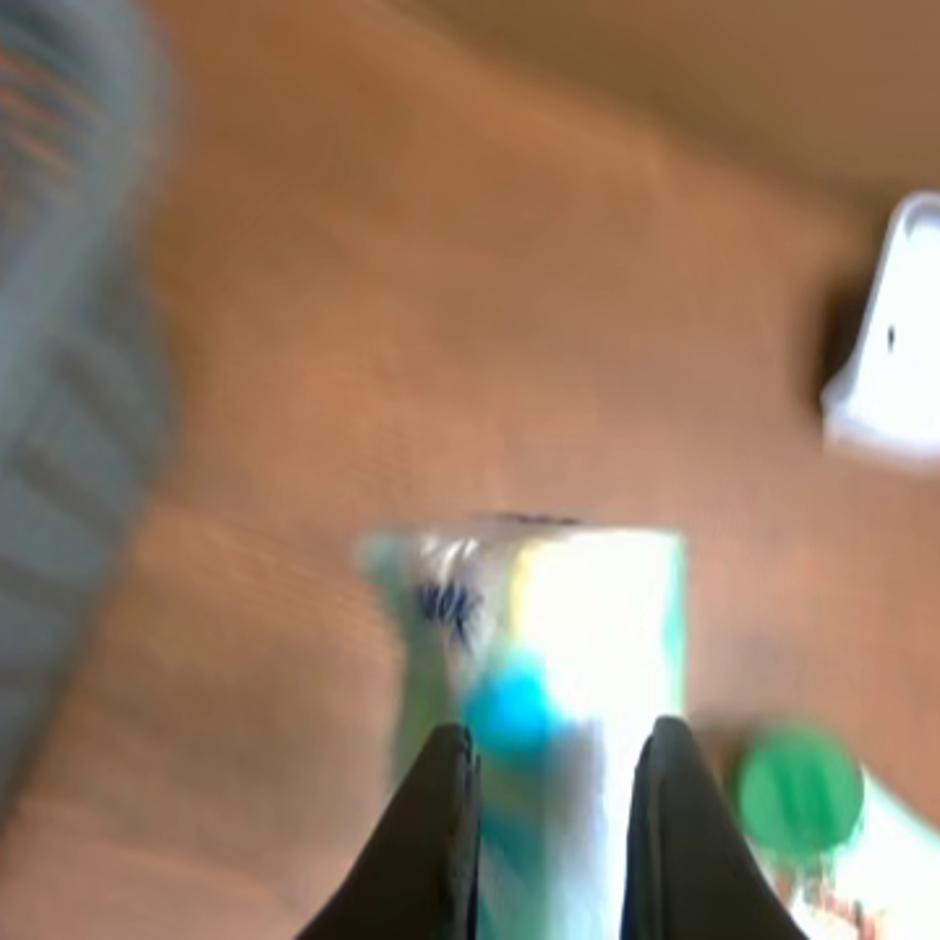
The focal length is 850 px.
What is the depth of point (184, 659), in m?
0.46
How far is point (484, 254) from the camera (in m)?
0.56
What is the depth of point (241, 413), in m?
0.51
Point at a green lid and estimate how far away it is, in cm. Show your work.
Pixel: (802, 774)
Opposite edges: (752, 746), (844, 839)
Apparent size = sqrt((844 - 752)^2 + (839 - 746)^2) = 131 px
True size: about 6.2 cm
Depth = focal length * true size / apparent size = 850 * 6.2 / 131 = 40.2 cm
